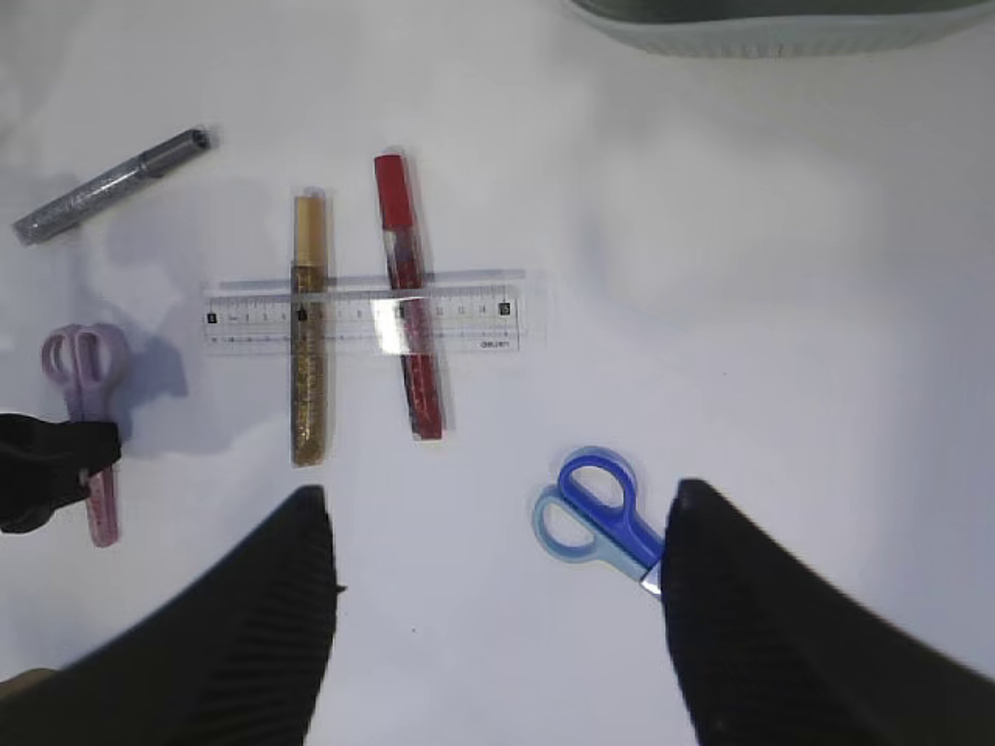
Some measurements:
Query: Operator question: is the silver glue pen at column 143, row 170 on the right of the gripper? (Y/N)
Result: N
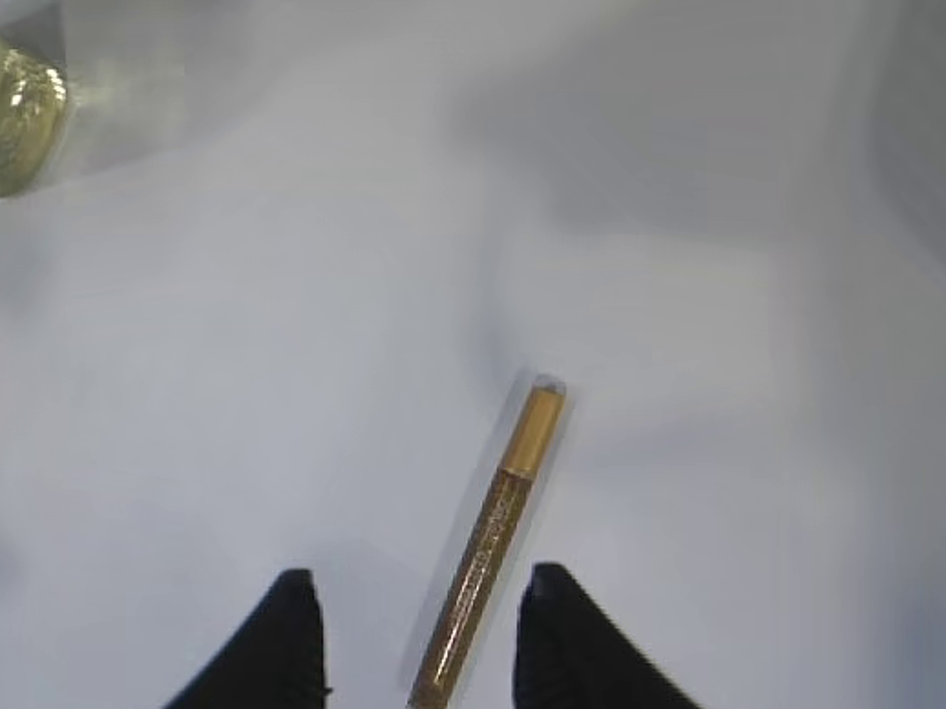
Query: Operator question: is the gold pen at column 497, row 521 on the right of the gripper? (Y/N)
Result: Y
